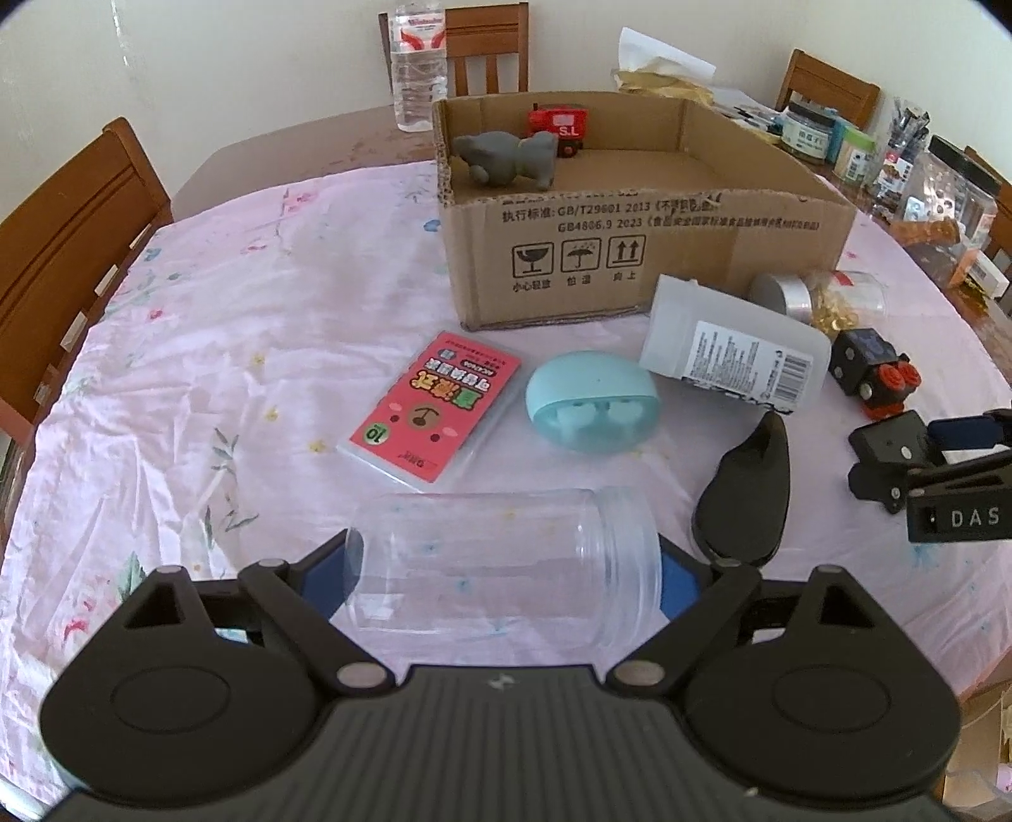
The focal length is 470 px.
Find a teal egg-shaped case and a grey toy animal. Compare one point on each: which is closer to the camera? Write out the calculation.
Teal egg-shaped case: pixel (592, 402), depth ~ 19.2 cm
Grey toy animal: pixel (506, 159), depth ~ 29.8 cm
Compare the depths: 19.2 < 29.8
Closer to the camera: teal egg-shaped case
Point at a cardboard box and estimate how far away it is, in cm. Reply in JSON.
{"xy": [633, 253], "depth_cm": 21.9}
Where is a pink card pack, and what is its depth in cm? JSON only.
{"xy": [431, 405], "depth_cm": 20.6}
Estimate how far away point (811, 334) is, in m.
0.17
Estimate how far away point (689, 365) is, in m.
0.18
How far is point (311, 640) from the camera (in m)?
0.07
